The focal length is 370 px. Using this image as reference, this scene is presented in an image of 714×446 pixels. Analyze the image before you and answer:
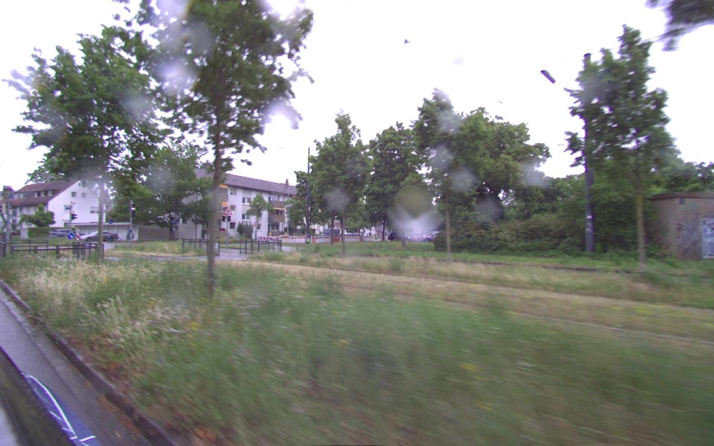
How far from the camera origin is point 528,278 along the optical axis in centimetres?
1085

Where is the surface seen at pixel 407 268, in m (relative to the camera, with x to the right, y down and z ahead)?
(2.07, 1.66, 13.67)

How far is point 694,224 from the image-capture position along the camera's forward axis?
18.3 meters

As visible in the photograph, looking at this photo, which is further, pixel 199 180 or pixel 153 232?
pixel 153 232

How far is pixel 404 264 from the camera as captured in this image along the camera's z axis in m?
13.9

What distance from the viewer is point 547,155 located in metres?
28.0

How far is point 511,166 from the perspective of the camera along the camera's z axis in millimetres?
23347

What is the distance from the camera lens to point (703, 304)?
7.75m

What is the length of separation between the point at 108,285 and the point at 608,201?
21.9 metres

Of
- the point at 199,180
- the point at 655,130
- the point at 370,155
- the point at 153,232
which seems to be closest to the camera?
the point at 655,130

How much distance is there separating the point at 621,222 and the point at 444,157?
1315 centimetres

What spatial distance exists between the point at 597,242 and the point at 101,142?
23.5m

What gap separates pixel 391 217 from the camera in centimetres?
5682

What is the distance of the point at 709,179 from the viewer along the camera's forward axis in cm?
2941

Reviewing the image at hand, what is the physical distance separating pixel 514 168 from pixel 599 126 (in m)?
12.6

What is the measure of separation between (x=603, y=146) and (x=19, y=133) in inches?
644

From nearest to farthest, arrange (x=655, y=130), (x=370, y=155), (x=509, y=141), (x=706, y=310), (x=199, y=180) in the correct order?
1. (x=706, y=310)
2. (x=655, y=130)
3. (x=370, y=155)
4. (x=509, y=141)
5. (x=199, y=180)

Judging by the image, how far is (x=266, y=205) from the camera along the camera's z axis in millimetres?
56171

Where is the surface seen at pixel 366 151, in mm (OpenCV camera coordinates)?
(730, -3362, 18110)

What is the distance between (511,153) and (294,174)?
81.5 ft

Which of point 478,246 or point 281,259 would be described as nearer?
point 281,259

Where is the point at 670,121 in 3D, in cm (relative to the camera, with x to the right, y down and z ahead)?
(848, -259, 987)

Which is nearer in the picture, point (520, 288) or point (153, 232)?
point (520, 288)
